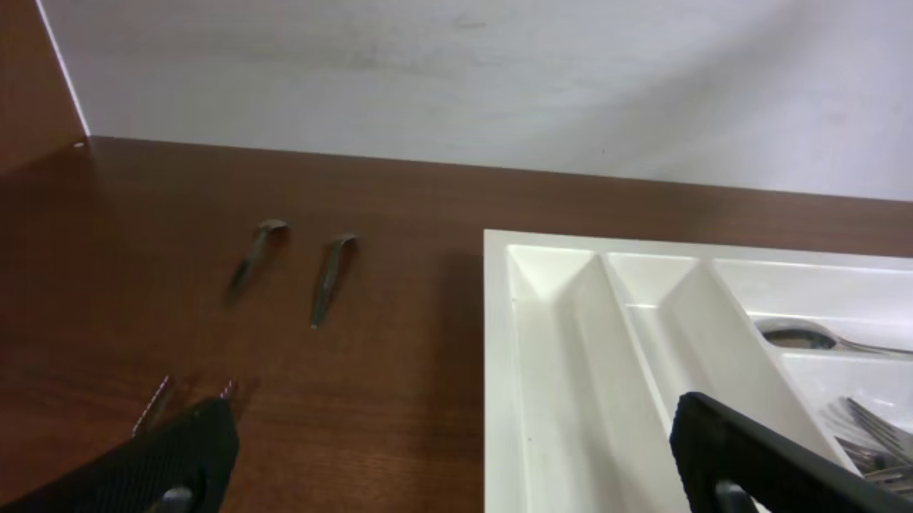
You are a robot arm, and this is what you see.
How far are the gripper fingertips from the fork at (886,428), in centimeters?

34.0 cm

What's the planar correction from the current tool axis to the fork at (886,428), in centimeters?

right: 27.0 cm; down: 15.1 cm

